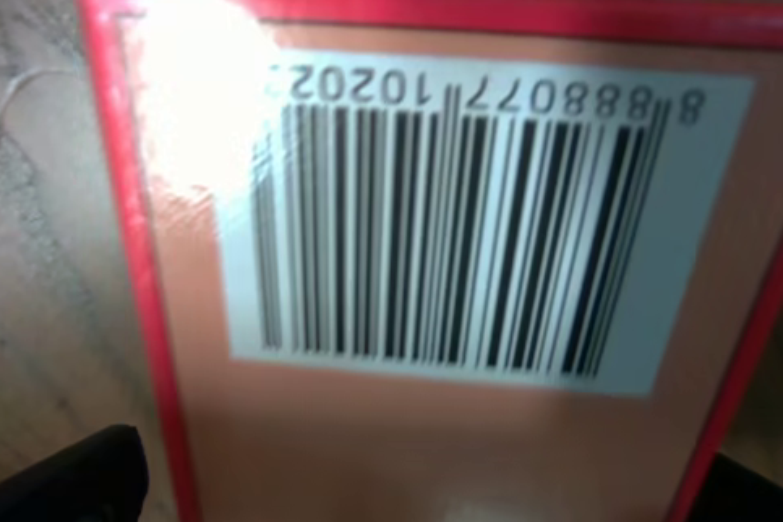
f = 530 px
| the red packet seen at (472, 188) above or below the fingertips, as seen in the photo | above |
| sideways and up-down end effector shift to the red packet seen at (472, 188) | 0.8 centimeters to the right; 6.0 centimeters up |
